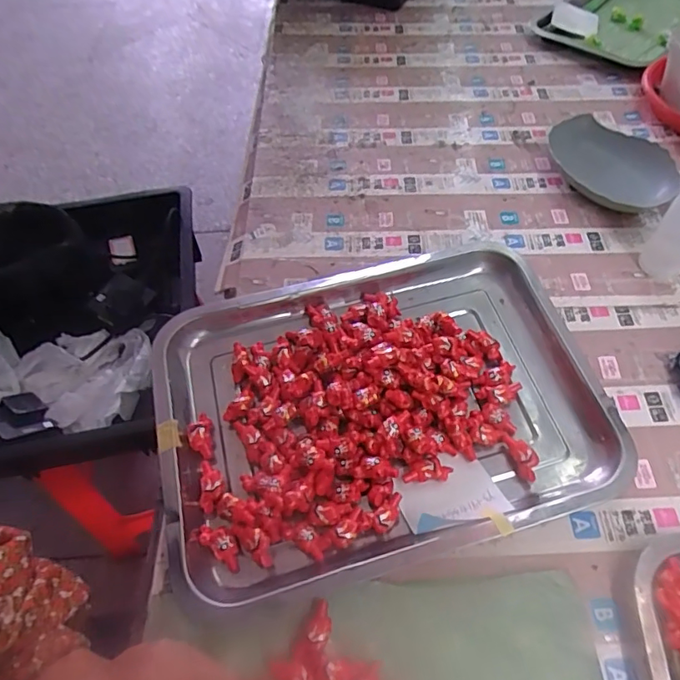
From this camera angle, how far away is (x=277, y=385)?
44.2 centimetres

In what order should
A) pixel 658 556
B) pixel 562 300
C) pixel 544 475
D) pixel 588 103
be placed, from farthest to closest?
pixel 588 103 > pixel 562 300 > pixel 544 475 > pixel 658 556

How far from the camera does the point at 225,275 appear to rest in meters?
0.548

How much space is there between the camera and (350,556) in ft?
1.233

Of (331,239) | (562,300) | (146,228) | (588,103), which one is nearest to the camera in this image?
(562,300)

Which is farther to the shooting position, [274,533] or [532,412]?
[532,412]

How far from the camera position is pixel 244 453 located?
42.4cm

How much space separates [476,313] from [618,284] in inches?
5.86

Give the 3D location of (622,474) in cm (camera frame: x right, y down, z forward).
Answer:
(21.1, 10.0, 37.4)

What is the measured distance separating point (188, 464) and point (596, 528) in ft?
1.042

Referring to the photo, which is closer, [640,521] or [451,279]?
[640,521]

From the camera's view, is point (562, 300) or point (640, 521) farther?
point (562, 300)

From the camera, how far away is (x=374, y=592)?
364 millimetres

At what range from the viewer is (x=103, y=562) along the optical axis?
1073 mm

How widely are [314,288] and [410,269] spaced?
0.306 feet

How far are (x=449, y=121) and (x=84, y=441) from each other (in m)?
0.602

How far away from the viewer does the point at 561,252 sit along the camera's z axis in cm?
52.7

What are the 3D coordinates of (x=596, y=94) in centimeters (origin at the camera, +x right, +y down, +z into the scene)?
(34.8, -33.2, 68.2)

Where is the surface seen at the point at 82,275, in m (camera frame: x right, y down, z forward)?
(-0.388, -0.097, 0.817)

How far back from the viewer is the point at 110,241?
34.25 inches

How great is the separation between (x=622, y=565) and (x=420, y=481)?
6.16 inches

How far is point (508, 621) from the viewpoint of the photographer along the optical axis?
1.137 feet

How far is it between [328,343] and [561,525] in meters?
0.236
